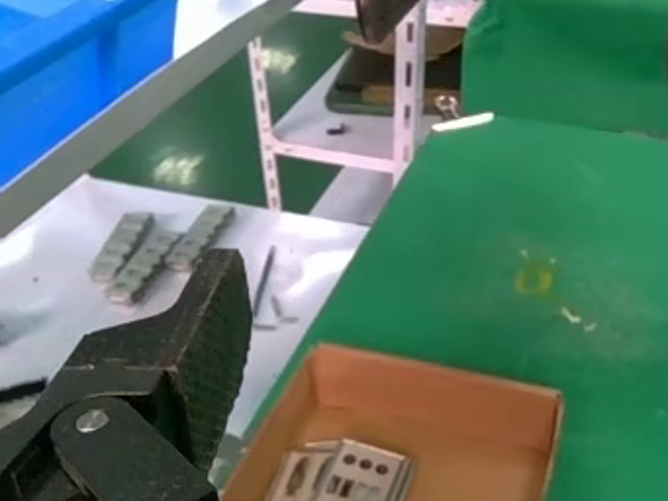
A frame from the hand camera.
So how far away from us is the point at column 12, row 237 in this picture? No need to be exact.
about 103 cm
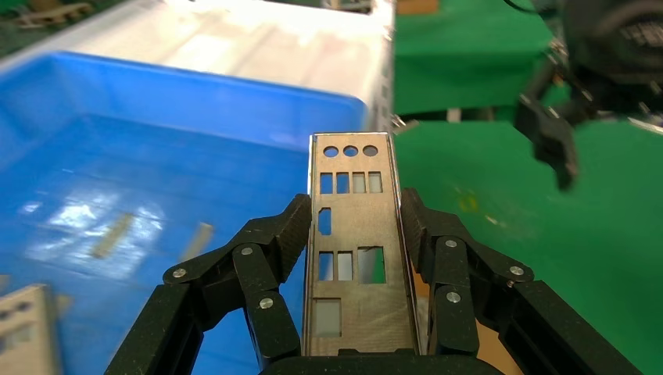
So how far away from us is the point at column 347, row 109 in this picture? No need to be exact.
about 32 cm
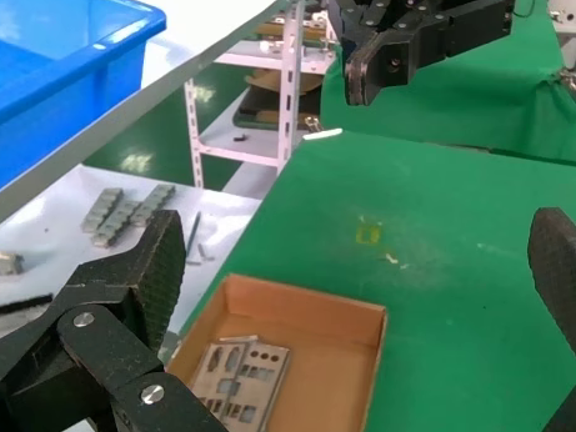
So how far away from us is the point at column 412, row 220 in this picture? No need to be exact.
about 77 cm
